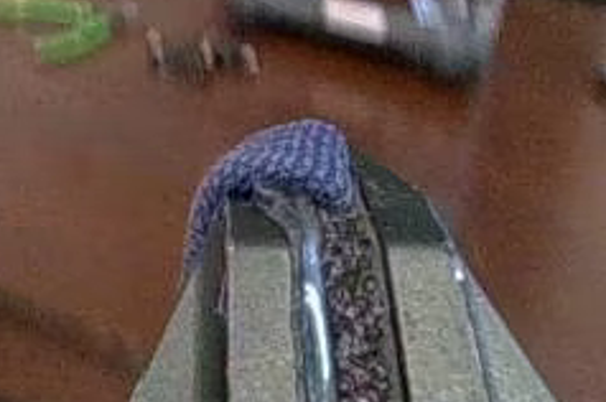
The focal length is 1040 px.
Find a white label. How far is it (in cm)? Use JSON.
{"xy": [360, 19], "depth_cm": 72.9}
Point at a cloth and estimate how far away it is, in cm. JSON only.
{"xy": [301, 159], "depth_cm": 9.7}
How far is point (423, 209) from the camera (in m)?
0.093
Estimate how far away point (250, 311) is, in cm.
7.9
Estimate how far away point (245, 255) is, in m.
0.084
